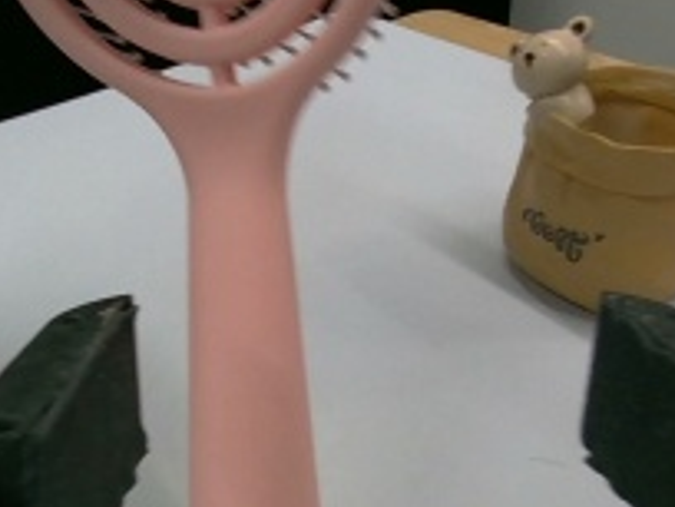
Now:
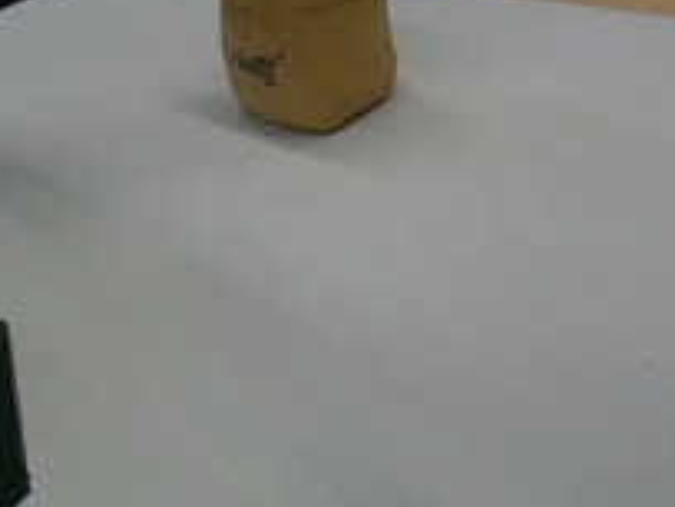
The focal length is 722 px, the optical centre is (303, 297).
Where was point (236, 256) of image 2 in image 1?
[540, 491]
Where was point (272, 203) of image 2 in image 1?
[572, 416]
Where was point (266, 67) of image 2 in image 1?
[574, 243]
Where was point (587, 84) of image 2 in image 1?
out of view
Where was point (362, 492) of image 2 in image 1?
out of view
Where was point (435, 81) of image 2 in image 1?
out of view
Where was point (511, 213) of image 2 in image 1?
out of view
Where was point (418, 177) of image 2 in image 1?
out of view
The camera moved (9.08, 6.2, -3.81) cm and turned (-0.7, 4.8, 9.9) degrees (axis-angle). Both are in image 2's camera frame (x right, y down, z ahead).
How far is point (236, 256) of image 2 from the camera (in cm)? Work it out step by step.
In image 1: (540, 491)
Lens distortion: small
Without the rotation = (540, 491) rotated by (0.7, -4.8, -9.9) degrees = (502, 440)
Parallax in x = 502 - 236 = 266 px
Pixels from centre = 502 - 303 = 199 px
Depth = (focal length * move right - pixels from centre * move ahead) / parallax = (722 * 9.08 - 199 * (-3.81)) / 266 = (6555.76 - (-758.19)) / 266 = 7313.95 / 266 = 27.5 cm
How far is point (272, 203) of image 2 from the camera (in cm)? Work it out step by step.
In image 1: (572, 416)
Lens distortion: small
Without the rotation = (572, 416) rotated by (0.7, -4.8, -9.9) degrees = (520, 362)
Parallax in x = 520 - 272 = 248 px
Pixels from centre = 520 - 303 = 217 px
Depth = (focal length * move right - pixels from centre * move ahead) / parallax = (722 * 9.08 - 217 * (-3.81)) / 248 = (6555.76 - (-826.77)) / 248 = 7382.53 / 248 = 29.8 cm
